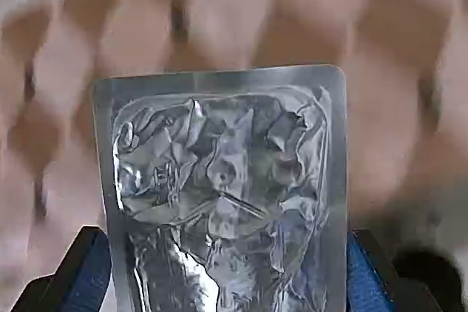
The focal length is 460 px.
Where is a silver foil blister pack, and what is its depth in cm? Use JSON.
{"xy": [226, 169], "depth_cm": 11.3}
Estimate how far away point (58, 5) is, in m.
0.31
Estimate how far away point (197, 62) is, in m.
0.26
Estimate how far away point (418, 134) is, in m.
0.22
